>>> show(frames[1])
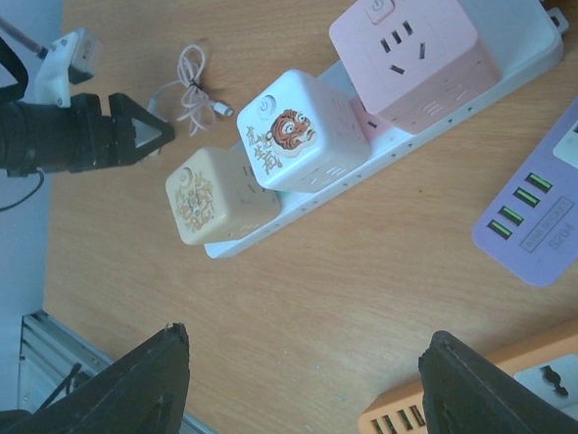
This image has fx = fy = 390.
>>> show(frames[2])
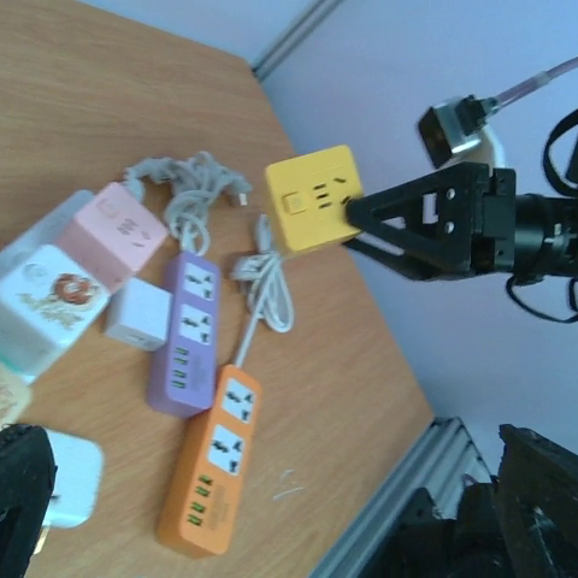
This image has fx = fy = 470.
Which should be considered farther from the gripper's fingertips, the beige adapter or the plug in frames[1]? The beige adapter
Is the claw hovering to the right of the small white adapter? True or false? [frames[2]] True
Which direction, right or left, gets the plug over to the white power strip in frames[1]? Right
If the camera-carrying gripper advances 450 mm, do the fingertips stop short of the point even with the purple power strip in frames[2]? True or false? False
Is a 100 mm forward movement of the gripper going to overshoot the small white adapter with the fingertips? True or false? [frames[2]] False
